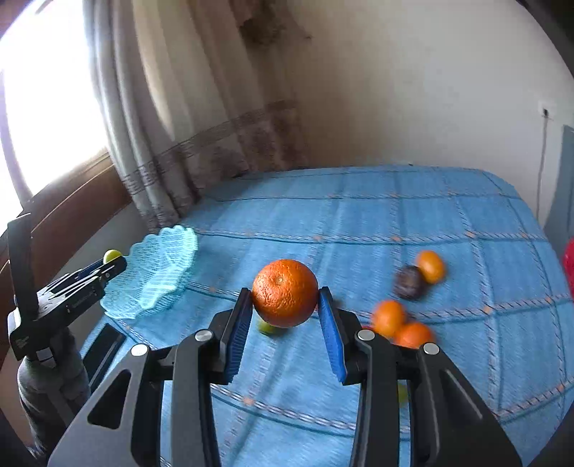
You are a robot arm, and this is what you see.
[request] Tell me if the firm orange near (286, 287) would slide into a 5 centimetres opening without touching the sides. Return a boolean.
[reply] true
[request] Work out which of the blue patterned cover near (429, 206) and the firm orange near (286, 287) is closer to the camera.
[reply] The firm orange.
